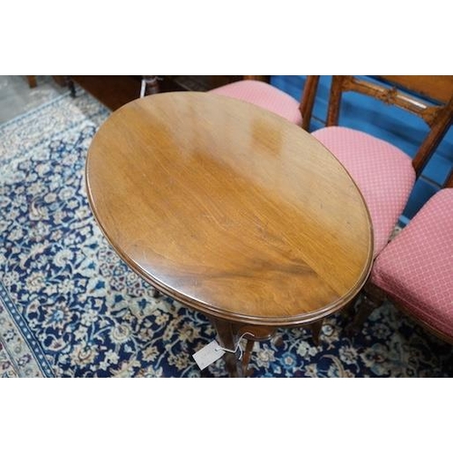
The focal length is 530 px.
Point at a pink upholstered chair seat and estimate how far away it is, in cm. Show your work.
Location: (373, 175)
Edges: (346, 128), (397, 221)
Apparent size = √((397 − 346)² + (221 − 128)²) = 106 px
True size ≈ 29.4 cm
Depth = focal length × true size / apparent size = 530 × 29.4 / 106 = 147.0 cm
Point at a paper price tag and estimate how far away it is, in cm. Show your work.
Location: (208, 354)
Edges: (197, 363), (219, 346)
Apparent size = √((219 − 197)² + (363 − 346)²) = 28 px
True size ≈ 6.7 cm
Depth = focal length × true size / apparent size = 530 × 6.7 / 28 = 126.8 cm
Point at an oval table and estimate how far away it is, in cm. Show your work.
Location: (230, 212)
Edges: (100, 130), (358, 291)
Apparent size = √((358 − 100)² + (291 − 130)²) = 304 px
True size ≈ 66.7 cm
Depth = focal length × true size / apparent size = 530 × 66.7 / 304 = 116.3 cm
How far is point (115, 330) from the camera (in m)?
1.530
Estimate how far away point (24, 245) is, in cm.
174.7
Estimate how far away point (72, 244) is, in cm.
174.5
